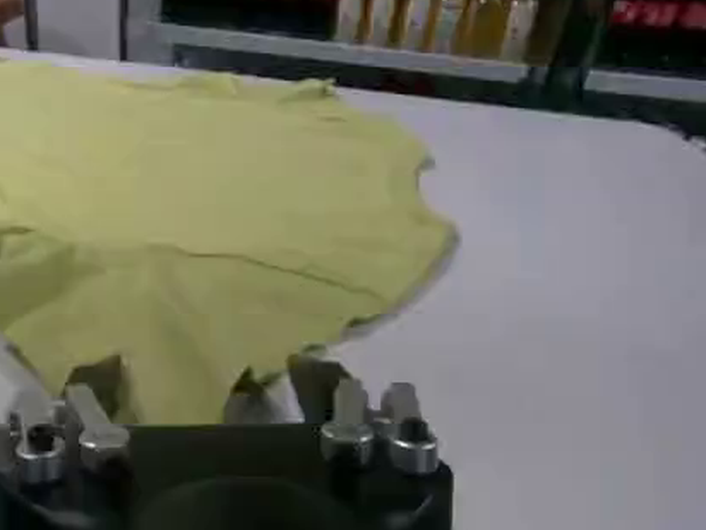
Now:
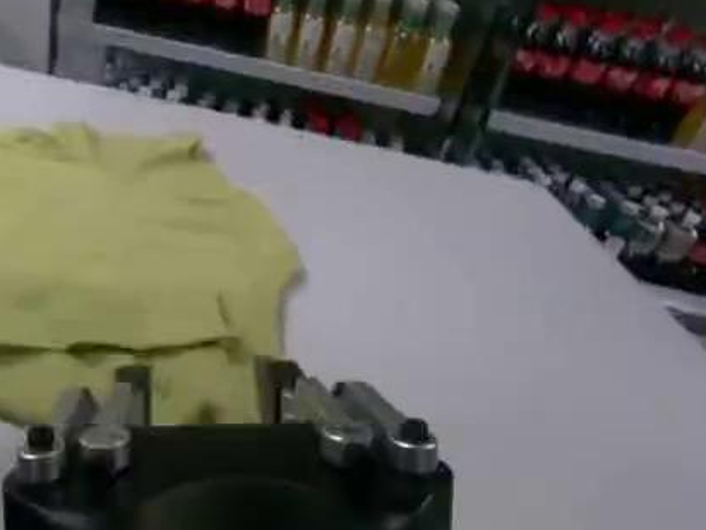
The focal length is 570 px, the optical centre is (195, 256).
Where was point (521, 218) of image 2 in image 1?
[639, 159]
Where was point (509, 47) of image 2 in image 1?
[604, 0]
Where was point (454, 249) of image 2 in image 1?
[566, 189]
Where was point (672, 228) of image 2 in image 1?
out of view
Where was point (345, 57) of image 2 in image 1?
[420, 30]
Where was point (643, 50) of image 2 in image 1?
out of view
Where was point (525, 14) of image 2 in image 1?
out of view
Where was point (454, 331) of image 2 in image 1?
[577, 262]
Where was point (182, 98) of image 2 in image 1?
hidden
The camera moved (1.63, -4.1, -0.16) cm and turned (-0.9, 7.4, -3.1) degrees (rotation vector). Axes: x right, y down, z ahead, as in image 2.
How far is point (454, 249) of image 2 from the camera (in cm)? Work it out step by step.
Match in image 1: (566, 189)
Lens distortion: small
Without the rotation = (566, 189) rotated by (0.9, -7.4, 3.1) degrees = (472, 202)
Disparity in y = 202 - 249 = -47 px
Pixels from centre = 202 - 256 = -54 px
Depth = (focal length * move down - pixels from centre * move ahead) / disparity = (570 * (-4.1) - (-54) * (-0.16)) / (-47) = (-2337 - 8.64) / (-47) = -2345.64 / (-47) = 49.9 cm
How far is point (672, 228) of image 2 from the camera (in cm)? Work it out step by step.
Match in image 1: out of view, so can't triangulate
Estimated depth: about 135.8 cm
